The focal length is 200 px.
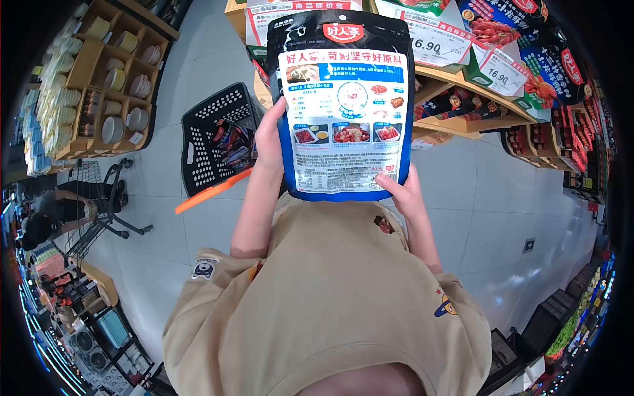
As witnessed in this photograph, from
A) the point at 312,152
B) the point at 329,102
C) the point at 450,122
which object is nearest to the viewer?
the point at 329,102

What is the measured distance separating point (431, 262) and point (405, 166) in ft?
0.619

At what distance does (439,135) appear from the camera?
88.0 centimetres

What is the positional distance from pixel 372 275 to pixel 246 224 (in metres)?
0.204

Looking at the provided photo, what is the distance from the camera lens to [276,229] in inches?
14.89

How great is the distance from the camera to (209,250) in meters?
0.316

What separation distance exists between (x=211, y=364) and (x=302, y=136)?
0.264 metres

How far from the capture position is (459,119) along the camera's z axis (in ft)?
2.005

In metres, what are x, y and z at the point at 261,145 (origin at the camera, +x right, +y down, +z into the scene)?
(-0.061, -0.070, 0.224)

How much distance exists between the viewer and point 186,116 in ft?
2.679

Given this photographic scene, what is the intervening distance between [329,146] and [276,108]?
78 mm

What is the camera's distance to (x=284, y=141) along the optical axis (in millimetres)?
245

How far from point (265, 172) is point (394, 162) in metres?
0.172

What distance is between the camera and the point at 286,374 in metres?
0.116

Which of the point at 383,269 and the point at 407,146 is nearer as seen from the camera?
the point at 383,269

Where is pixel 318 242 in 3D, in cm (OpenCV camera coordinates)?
(0.5, 4.8, 26.0)

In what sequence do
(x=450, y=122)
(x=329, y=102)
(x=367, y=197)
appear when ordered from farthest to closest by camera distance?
(x=450, y=122) > (x=367, y=197) > (x=329, y=102)

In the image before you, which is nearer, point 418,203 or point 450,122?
point 418,203

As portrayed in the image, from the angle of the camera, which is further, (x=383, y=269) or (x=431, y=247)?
(x=431, y=247)

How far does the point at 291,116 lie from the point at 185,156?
81.4cm

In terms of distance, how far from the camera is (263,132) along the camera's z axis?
21.1 centimetres

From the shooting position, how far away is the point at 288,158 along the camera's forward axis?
0.260 meters

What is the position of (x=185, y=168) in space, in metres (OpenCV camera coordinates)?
(-0.583, -0.169, 0.779)
